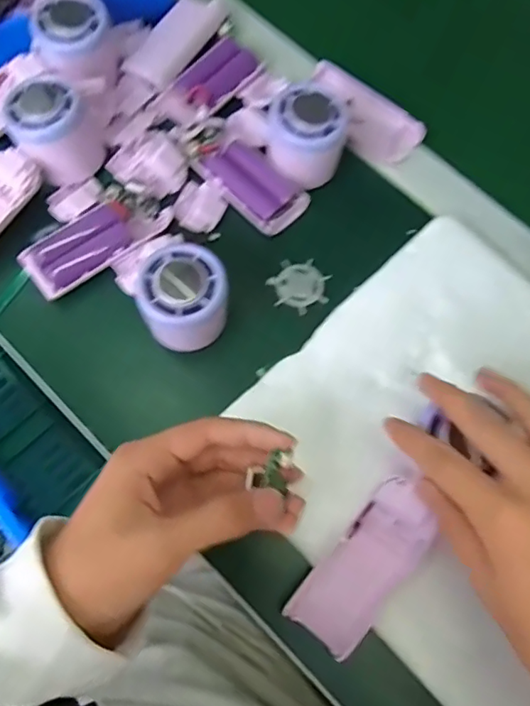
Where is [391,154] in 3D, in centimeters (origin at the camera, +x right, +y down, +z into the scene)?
(9.8, -15.5, 42.3)

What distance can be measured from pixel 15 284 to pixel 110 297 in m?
0.07

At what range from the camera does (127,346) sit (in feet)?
1.41

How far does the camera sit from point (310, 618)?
0.31m

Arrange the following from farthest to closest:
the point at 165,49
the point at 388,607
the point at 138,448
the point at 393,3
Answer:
the point at 393,3, the point at 165,49, the point at 388,607, the point at 138,448

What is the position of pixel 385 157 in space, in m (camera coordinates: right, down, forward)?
(0.094, -0.152, 0.421)

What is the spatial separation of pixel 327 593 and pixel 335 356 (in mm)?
148

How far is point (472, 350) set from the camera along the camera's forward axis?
1.217 ft

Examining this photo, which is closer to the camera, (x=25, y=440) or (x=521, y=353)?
(x=521, y=353)

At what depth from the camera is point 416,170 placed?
0.42 metres

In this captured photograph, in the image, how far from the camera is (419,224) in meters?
0.41

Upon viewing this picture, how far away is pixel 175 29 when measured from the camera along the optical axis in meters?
0.44

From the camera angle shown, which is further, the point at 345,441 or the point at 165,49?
the point at 165,49

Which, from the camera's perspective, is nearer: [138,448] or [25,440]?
[138,448]

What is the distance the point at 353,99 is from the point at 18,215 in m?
0.28

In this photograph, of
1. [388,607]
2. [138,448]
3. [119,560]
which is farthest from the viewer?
[388,607]

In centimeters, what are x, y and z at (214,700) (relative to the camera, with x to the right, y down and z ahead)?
(-3.8, 25.8, 40.2)

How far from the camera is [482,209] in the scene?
0.41m

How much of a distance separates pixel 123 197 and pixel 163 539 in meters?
0.25

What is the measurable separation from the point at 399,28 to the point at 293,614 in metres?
0.81

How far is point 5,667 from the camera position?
0.24 metres

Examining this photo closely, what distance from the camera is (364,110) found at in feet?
1.45
